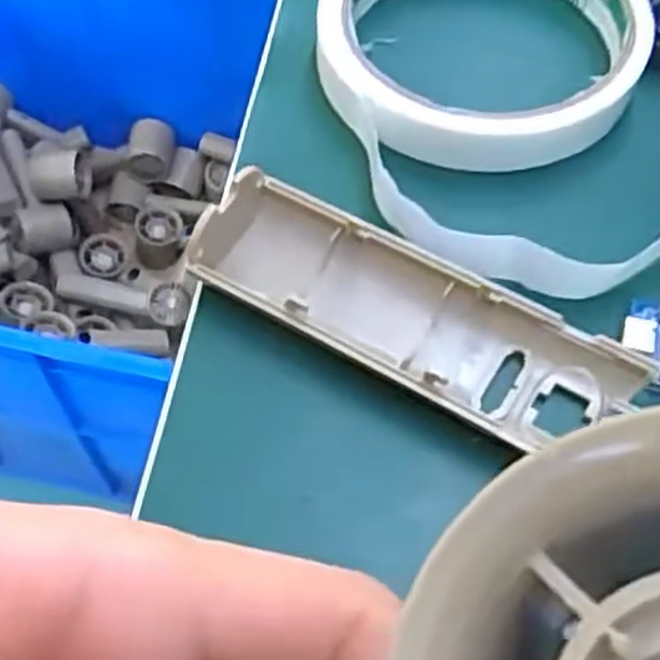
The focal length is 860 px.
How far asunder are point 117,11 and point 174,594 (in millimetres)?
907

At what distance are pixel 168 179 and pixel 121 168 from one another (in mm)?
58

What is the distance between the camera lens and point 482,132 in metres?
0.23

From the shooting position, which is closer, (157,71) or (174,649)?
(174,649)

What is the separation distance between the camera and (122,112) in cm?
102.8

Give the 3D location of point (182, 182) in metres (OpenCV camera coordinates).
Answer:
(-0.180, -0.178, 1.036)

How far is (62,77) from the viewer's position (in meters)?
1.00

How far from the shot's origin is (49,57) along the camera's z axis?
98.1cm

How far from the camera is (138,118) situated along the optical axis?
1031 mm

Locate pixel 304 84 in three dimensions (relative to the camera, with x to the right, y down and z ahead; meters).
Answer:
(-0.008, -0.073, 0.256)

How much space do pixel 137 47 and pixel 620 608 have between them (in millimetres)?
963

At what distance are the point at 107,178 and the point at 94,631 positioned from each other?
38.43 inches

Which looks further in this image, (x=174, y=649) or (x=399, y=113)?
(x=399, y=113)

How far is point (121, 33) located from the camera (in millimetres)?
939

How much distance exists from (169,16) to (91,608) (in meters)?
0.89

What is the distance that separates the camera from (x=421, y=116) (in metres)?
0.23

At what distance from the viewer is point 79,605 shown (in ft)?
0.37

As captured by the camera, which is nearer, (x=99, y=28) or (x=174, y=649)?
(x=174, y=649)

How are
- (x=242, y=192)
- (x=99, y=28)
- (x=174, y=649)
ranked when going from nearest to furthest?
(x=174, y=649)
(x=242, y=192)
(x=99, y=28)

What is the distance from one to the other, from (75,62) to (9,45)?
0.254 ft

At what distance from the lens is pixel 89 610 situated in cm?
11.3

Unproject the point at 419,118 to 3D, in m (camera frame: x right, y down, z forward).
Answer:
(0.023, -0.055, 0.229)

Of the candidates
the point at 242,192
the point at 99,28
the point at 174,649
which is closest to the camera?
the point at 174,649
